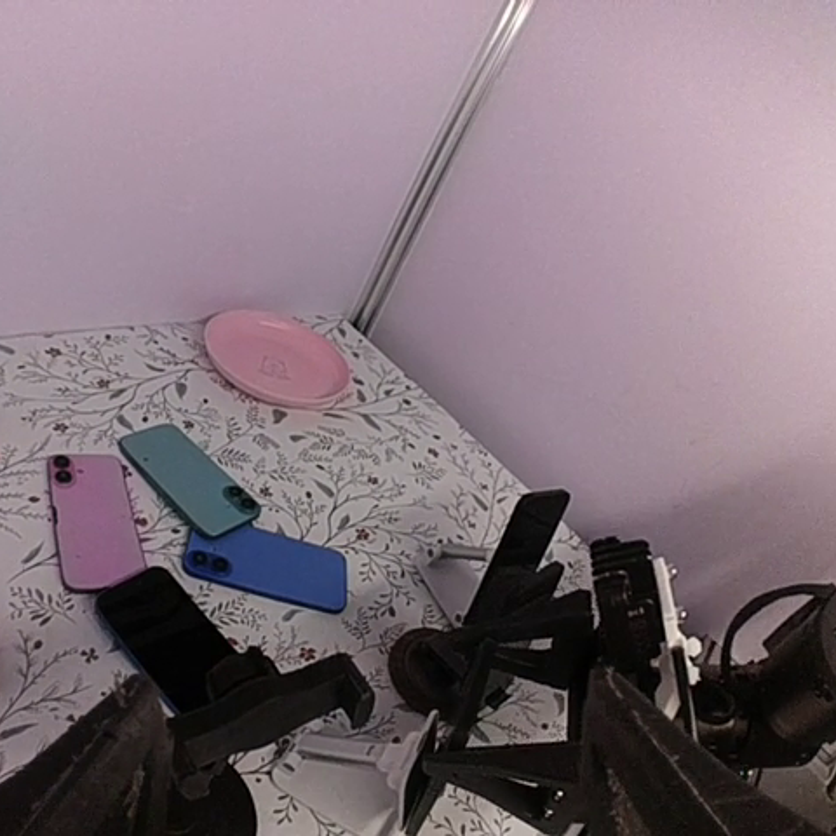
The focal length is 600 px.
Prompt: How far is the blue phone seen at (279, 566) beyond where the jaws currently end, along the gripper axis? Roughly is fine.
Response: Approx. 34 centimetres

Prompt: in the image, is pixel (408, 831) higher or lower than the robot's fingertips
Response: Lower

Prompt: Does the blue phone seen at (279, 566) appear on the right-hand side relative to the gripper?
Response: No

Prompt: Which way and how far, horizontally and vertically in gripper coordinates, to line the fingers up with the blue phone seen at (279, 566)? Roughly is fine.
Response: Left by 8 centimetres; down by 25 centimetres

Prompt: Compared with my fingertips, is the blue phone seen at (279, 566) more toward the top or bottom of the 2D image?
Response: Top

